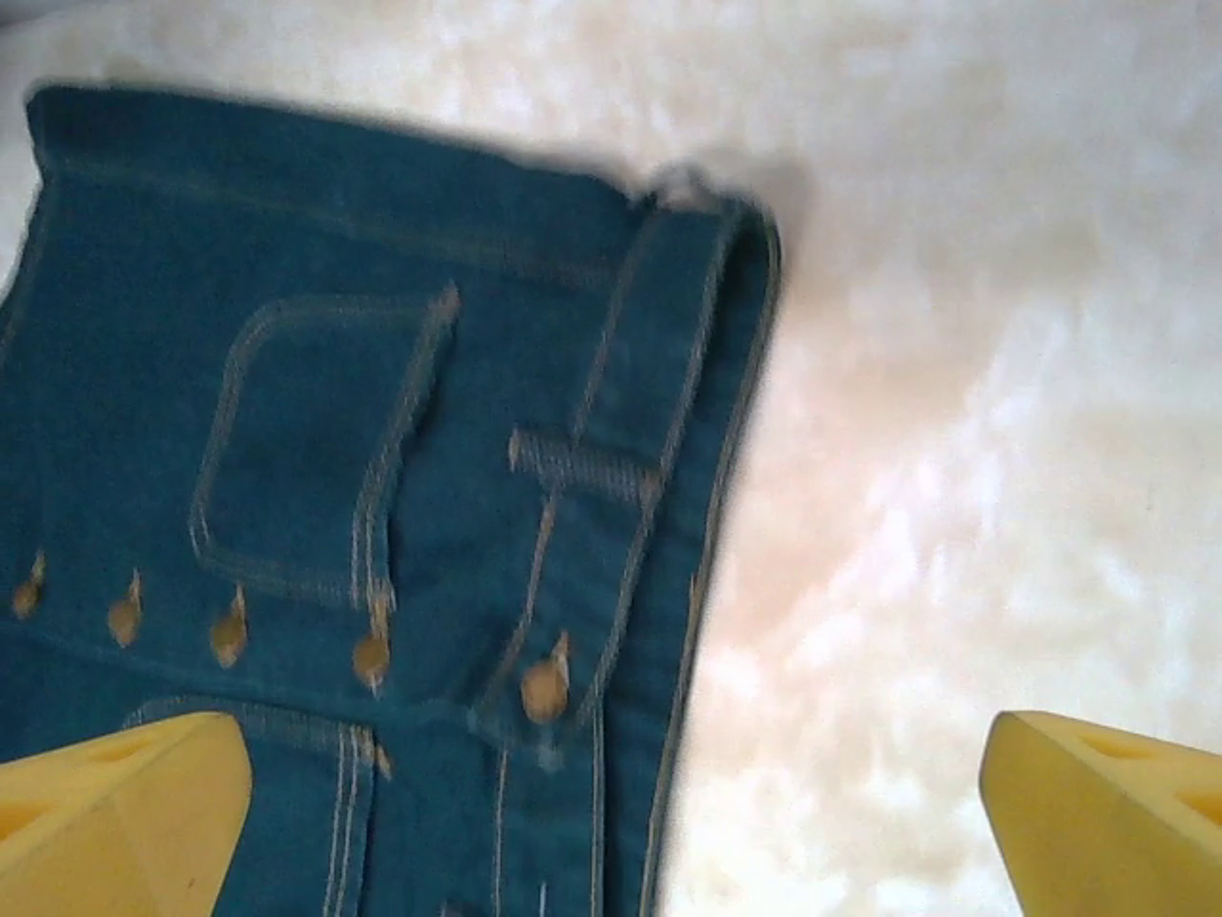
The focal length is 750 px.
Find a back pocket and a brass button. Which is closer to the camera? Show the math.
Back pocket: at (329, 377), depth: about 33.7 cm
Brass button: at (371, 658), depth: about 29.6 cm
Depths: 29.6 < 33.7
Closer to the camera: brass button
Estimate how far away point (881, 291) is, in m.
0.27
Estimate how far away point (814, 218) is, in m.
0.28
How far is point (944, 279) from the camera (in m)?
0.26
